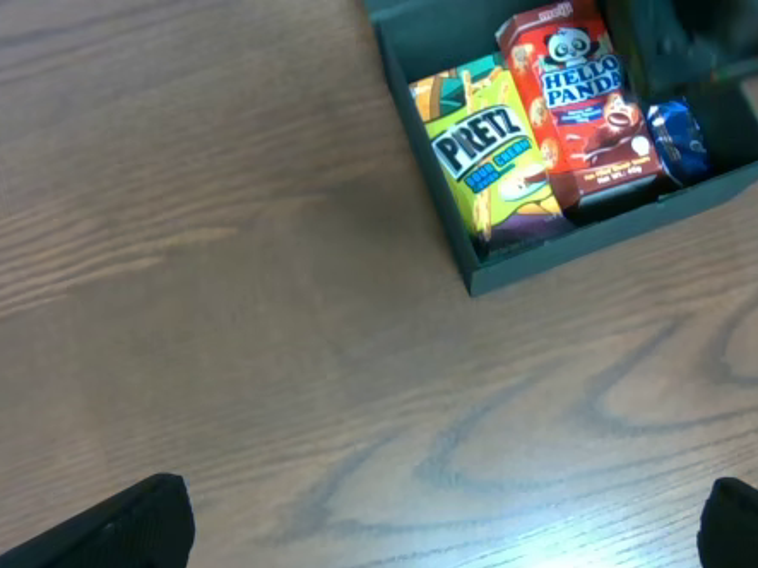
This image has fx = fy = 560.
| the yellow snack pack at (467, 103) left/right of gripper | right |
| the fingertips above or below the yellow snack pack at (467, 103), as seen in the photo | below |
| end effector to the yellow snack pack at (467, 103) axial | 0.345 m |
